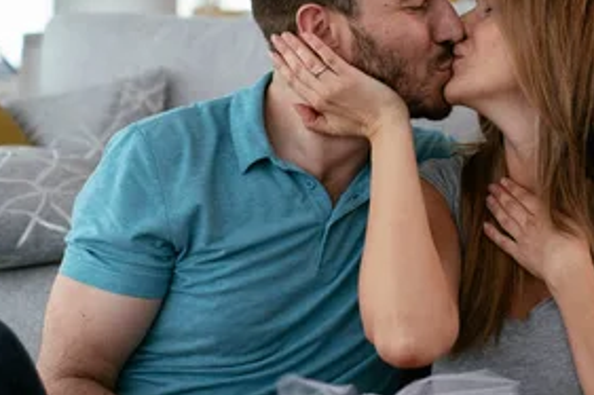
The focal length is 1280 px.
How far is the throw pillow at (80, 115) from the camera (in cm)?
248.8
